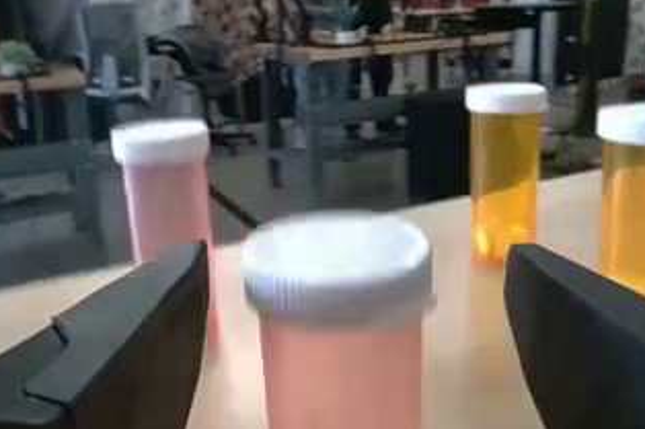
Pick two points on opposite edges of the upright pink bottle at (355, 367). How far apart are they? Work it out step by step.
Actual size ≈ 2.3 cm
Endpoints: (263, 367), (422, 367)
Apparent size = 422 − 263 = 159 px
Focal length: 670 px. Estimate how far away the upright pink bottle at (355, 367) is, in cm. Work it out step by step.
Distance = focal length × actual size ÷ apparent size = 670 × 2.3 ÷ 159 = 9.7 cm
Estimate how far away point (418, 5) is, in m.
3.504
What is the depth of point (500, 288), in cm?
21.4
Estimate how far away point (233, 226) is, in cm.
303.7
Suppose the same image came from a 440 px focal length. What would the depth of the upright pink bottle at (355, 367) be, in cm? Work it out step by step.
Distance = focal length × actual size ÷ apparent size = 440 × 2.3 ÷ 159 = 6.4 cm
